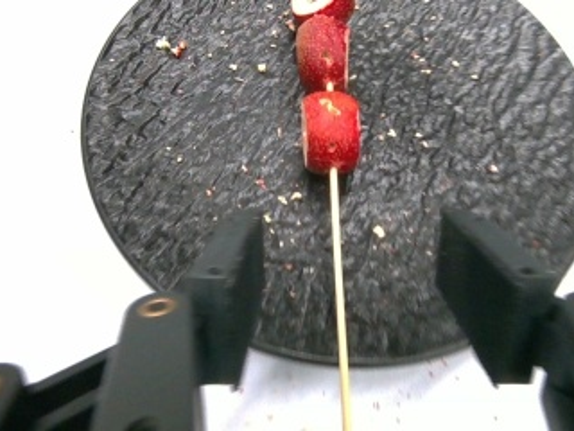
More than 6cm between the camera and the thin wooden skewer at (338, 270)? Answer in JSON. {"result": true}
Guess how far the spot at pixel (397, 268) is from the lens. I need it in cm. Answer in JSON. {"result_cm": 13.9}
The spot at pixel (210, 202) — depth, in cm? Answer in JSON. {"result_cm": 14.9}
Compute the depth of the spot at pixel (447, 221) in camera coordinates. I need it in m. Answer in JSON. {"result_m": 0.093}
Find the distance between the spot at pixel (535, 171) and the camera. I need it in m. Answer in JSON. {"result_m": 0.152}
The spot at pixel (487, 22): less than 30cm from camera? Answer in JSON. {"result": true}
